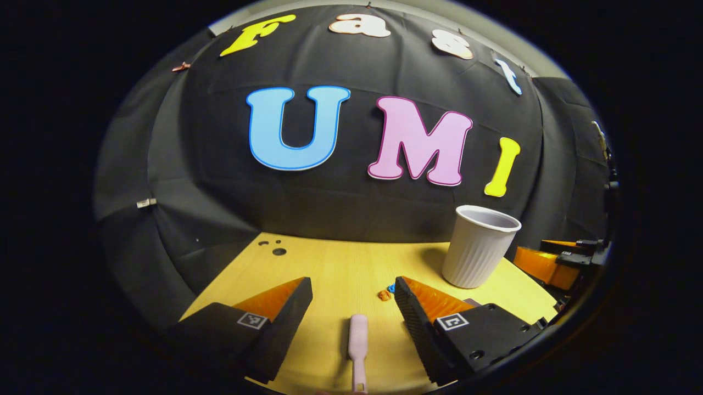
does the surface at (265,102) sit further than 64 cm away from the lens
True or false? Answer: False.
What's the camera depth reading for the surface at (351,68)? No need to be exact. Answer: 39 cm.
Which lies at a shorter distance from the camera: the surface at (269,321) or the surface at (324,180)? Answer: The surface at (269,321).
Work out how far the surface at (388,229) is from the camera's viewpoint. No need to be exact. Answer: 66 cm.
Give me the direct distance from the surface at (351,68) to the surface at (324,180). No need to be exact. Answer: 43 cm.
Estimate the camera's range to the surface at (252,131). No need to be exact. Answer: 46 cm.
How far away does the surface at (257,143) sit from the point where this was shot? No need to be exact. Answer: 48 cm.
